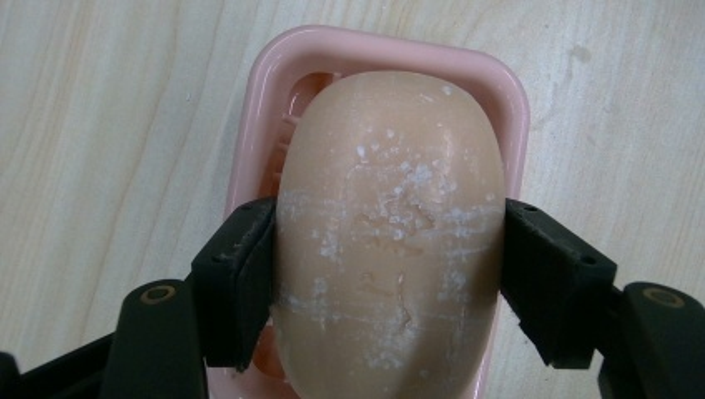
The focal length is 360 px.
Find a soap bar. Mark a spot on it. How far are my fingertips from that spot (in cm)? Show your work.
Where the fingertips would meet: at (383, 223), depth ~ 11.4 cm
Soap bar: at (389, 203), depth ~ 7.5 cm
Forward = object depth - fingertip depth = 7.5 - 11.4 = -3.9 cm
Right of the fingertips ~ -0.2 cm
Down from the fingertips ~ -0.7 cm
Distance = sqrt(forward**2 + right**2 + down**2) = sqrt((-3.9)**2 + (-0.2)**2 + (-0.7)**2) = 4.0 cm
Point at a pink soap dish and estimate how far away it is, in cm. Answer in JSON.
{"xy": [316, 54], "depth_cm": 11.3}
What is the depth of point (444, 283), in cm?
7.6
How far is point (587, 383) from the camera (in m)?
0.14
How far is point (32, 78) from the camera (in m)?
0.14
